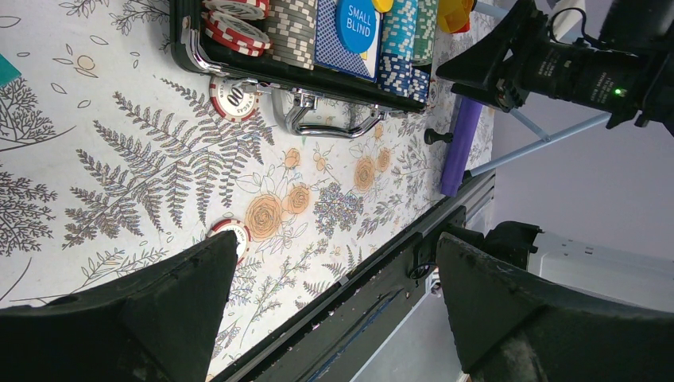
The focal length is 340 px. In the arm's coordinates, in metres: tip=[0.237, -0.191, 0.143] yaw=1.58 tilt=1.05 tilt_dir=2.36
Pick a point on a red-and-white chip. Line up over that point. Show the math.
Red-and-white chip: at (234, 103)
Going straight down, the gripper lands at: (181, 195)
Gap right in the picture ≈ 0.043 m
Gap up in the picture ≈ 0.062 m
Picture right, in the arm's axes = (cos(yaw), sin(yaw)) = (cos(1.58), sin(1.58)) = (-0.009, 1.000)
Picture up, in the arm's axes = (-sin(yaw), cos(yaw)) = (-1.000, -0.009)
Move = gap right * picture right + gap up * picture up = 0.043 * (-0.009, 1.000) + 0.062 * (-1.000, -0.009) = (-0.062, 0.042) m
Target = tip + move = (0.237, -0.191) + (-0.062, 0.042) = (0.175, -0.149) m
Distance to move = sqrt((-0.062)^2 + 0.042^2) = 0.075 m
Lined up before the move (within 0.02 m)? 0.075 >= 0.02, so no
